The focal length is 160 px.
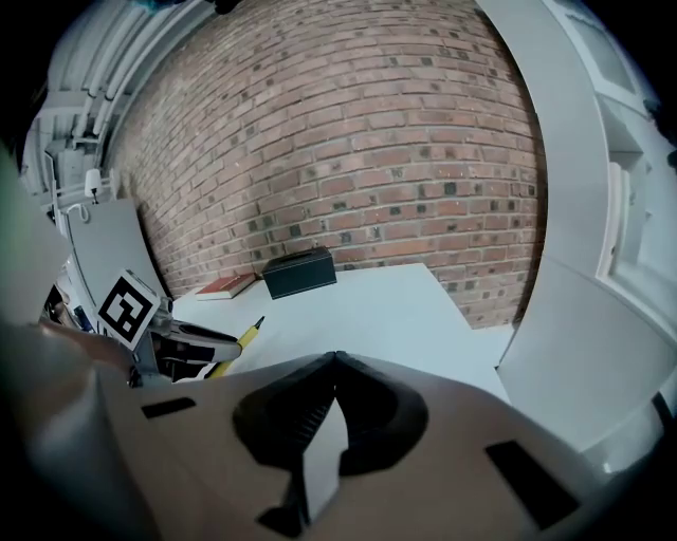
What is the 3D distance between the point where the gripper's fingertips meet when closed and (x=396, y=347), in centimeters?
16.5

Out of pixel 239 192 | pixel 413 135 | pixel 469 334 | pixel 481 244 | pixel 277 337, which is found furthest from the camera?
pixel 239 192

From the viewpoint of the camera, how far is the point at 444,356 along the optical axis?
7.21 inches

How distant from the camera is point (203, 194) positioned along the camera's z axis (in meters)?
0.539

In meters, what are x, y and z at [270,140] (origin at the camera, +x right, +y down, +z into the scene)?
(-0.233, -0.448, 0.428)

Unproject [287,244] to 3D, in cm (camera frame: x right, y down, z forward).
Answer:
(-19.2, -9.9, 57.4)

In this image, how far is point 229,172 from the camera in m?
0.489

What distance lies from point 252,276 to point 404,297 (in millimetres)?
598

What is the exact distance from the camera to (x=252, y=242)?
0.593m

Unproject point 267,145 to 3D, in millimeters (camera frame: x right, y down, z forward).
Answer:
(-246, -434, 437)

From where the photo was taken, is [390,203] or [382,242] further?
[382,242]

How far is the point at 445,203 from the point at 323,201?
0.394 m

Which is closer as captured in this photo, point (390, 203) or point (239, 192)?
point (390, 203)

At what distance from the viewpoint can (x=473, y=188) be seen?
0.388 metres

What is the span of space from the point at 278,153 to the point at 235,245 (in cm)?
40.9

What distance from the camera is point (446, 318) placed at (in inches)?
9.74

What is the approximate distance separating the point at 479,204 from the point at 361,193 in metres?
0.399

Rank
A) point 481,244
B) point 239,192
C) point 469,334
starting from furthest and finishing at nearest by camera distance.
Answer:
point 239,192 → point 481,244 → point 469,334

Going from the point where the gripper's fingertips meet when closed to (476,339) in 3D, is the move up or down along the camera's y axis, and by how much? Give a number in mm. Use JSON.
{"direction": "down", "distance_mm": 51}

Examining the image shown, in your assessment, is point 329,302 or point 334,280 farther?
point 334,280

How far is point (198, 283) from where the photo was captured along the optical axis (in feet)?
2.482

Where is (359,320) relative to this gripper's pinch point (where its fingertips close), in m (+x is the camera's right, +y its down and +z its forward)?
(0.047, 0.044, 0.196)

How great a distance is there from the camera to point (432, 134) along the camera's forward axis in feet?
1.156

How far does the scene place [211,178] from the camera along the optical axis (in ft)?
1.658

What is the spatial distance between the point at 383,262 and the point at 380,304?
0.238 m

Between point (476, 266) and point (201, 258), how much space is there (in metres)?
1.233

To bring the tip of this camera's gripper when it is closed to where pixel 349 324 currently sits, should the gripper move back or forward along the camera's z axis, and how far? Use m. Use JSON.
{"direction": "forward", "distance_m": 0.191}
